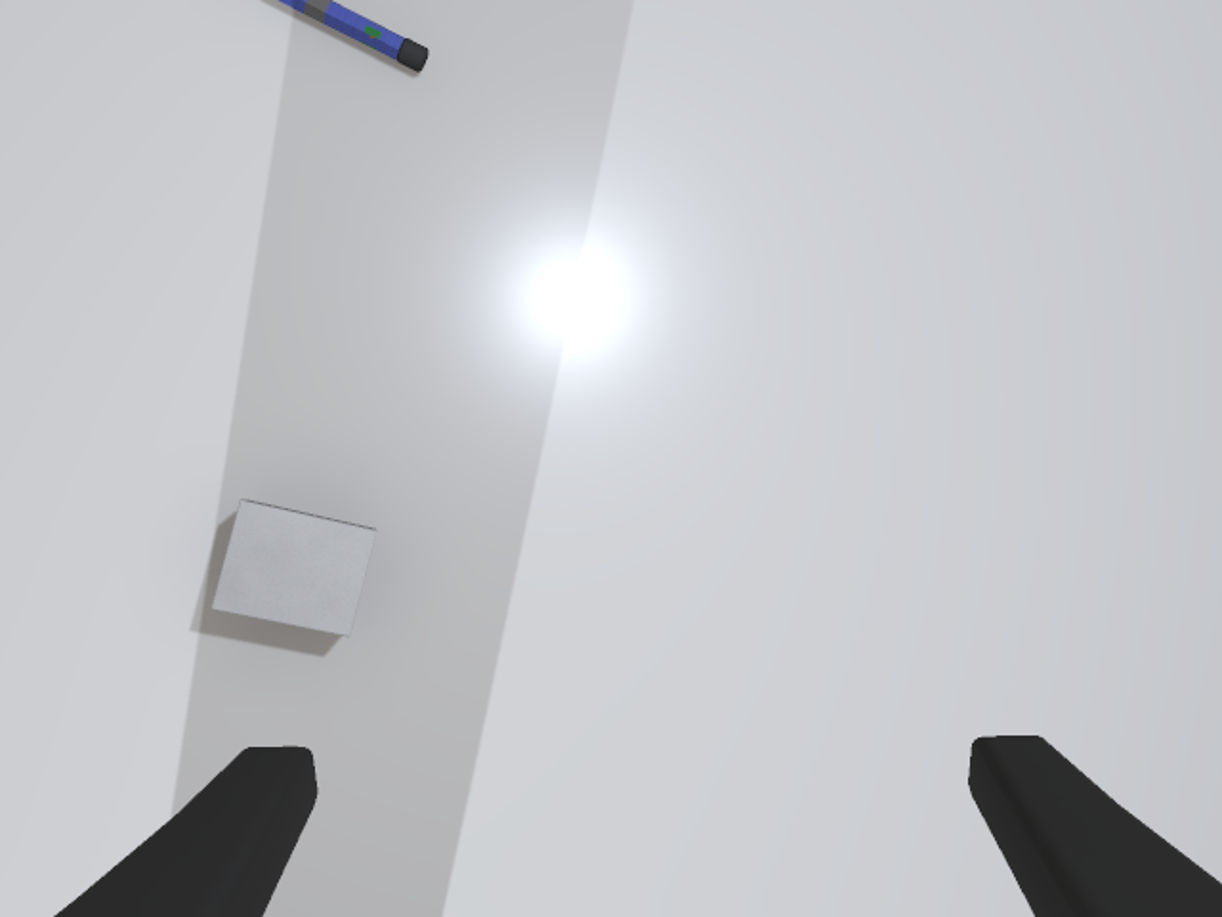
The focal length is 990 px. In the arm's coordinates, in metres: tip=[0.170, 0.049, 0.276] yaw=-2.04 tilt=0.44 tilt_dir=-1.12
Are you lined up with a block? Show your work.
Block: pixel (294, 568)
Where the gripper would land: (423, 563)
Error right in the image ~ -0.047 m
Error up in the image ~ 0.003 m
Image right, in the arm's axes = (cos(yaw), sin(yaw)) = (cos(-2.04), sin(-2.04)) = (-0.452, -0.892)
Image up, in the arm's axes = (-sin(yaw), cos(yaw)) = (0.892, -0.452)
Move = error right * image right + error up * image up = -0.047 * (-0.452, -0.892) + 0.003 * (0.892, -0.452) = (0.024, 0.041) m
Goal = tip + move = (0.170, 0.049) + (0.024, 0.041) = (0.194, 0.090) m
Length of the move = sqrt(0.024**2 + 0.041**2) = 0.048 m
Lined up (within 0.02 m)? 0.048 >= 0.02, so no
